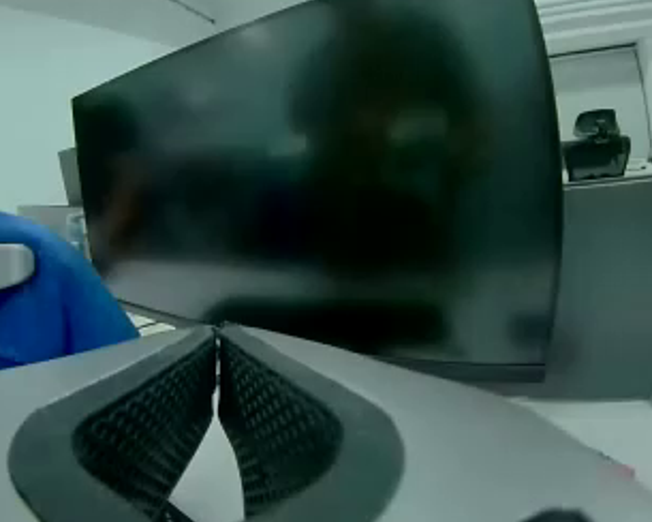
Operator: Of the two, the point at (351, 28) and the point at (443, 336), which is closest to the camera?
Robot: The point at (351, 28).
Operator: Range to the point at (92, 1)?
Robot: Roughly 167.8 centimeters.
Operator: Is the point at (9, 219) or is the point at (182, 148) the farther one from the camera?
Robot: The point at (182, 148).
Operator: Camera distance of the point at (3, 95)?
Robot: Roughly 120.4 centimeters.
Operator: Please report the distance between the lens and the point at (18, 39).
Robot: Roughly 118.1 centimeters.
